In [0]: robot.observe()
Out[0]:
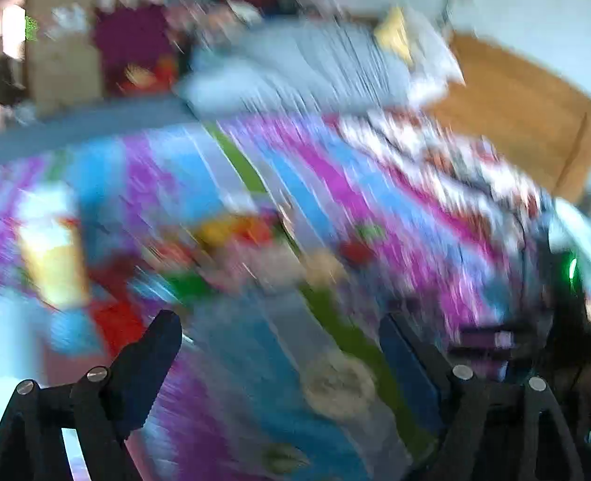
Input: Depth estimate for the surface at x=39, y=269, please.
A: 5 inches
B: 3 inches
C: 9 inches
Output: C: 9 inches
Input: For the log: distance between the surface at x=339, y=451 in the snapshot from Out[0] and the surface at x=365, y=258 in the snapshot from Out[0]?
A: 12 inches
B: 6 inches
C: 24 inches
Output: A: 12 inches
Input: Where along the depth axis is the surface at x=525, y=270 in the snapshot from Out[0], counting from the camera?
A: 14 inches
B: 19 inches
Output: B: 19 inches
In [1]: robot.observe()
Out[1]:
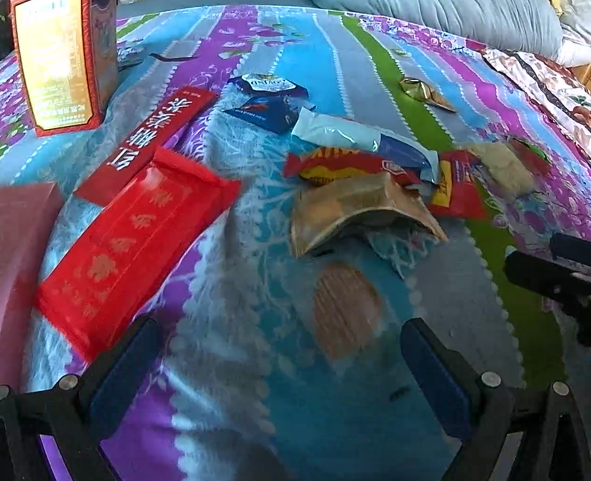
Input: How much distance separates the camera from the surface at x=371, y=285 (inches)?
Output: 5 inches.
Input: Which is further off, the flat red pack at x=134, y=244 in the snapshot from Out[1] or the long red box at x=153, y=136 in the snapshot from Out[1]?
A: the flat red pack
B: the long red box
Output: B: the long red box
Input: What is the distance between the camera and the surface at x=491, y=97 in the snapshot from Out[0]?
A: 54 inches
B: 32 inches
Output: B: 32 inches
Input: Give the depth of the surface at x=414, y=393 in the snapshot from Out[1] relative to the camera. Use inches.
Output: 4 inches.
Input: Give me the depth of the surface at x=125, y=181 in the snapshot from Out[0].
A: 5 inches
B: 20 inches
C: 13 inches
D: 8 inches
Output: B: 20 inches
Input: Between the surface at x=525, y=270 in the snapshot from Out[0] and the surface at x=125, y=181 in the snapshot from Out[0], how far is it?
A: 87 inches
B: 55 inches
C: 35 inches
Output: C: 35 inches
